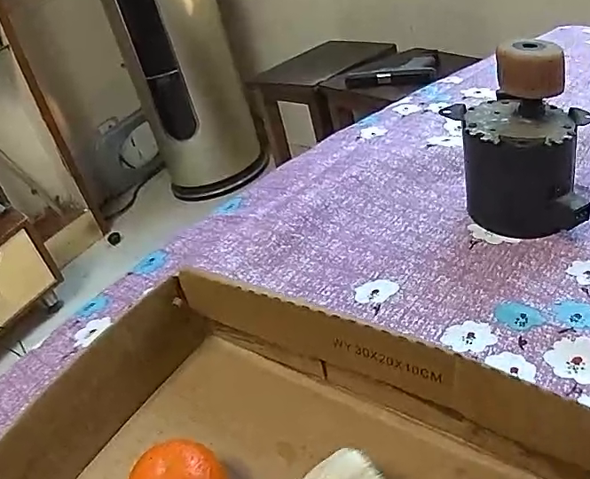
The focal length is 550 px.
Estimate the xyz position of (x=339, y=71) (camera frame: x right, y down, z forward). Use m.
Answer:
(0.108, -0.448, 1.391)

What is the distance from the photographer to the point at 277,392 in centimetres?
20.8

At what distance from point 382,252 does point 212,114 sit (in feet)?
5.53

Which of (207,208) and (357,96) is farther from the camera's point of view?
(207,208)

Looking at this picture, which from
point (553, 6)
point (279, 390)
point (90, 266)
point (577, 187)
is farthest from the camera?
point (90, 266)

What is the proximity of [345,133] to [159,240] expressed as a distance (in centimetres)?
156.7

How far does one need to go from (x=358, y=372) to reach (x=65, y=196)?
197.7cm

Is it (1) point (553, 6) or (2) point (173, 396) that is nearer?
(2) point (173, 396)

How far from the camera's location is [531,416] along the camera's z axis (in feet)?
0.47

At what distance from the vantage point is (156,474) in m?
0.16

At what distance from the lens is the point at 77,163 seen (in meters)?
1.95

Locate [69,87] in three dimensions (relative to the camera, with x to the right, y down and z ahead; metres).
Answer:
(-0.820, -0.611, 1.872)

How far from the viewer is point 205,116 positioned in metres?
1.85

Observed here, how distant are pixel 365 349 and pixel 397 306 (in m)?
0.06

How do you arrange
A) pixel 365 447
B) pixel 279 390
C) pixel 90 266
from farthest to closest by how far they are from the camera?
1. pixel 90 266
2. pixel 279 390
3. pixel 365 447

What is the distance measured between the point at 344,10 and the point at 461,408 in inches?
63.71

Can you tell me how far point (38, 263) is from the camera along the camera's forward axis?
1.57 metres

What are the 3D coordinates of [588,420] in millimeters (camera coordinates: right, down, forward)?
(82, 46, 130)

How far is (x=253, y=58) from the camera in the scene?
2004 mm

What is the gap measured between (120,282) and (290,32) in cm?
168.1

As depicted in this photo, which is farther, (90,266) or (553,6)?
(90,266)

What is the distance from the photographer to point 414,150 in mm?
336

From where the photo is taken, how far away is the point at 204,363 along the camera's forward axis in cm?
23.2
